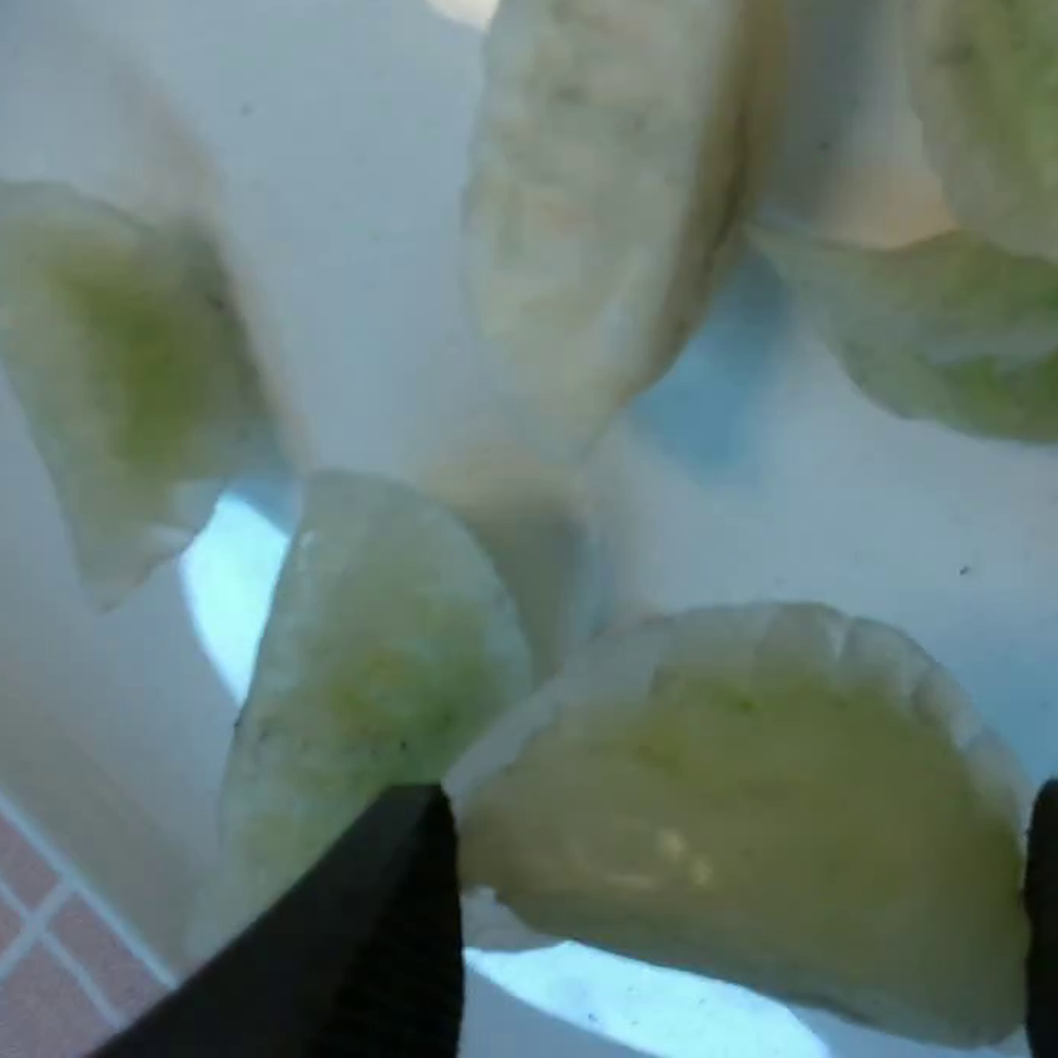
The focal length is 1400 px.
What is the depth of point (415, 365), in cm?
17.3
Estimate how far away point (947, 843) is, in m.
0.11
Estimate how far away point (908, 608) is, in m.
0.17
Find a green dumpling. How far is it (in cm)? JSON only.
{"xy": [741, 809], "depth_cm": 11.1}
